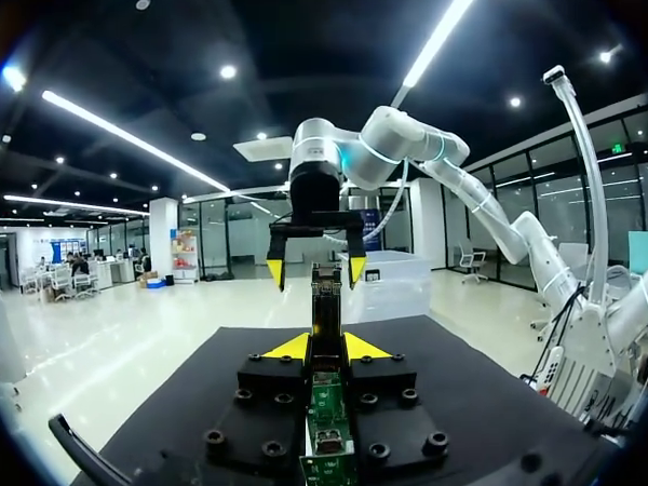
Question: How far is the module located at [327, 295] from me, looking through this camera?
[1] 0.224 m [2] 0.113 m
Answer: 2

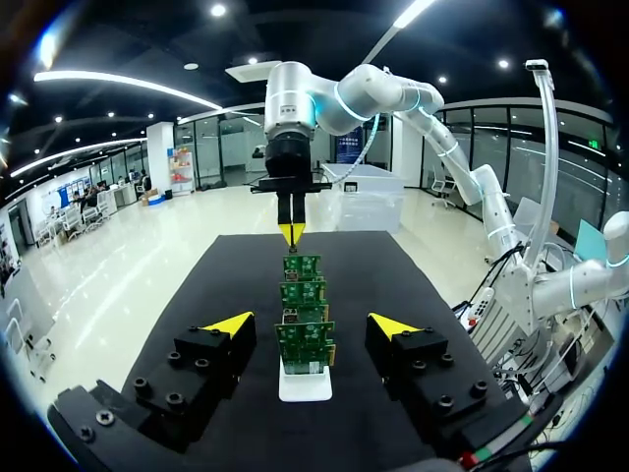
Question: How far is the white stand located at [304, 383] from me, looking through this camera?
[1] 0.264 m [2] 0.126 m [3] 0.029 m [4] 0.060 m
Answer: 1

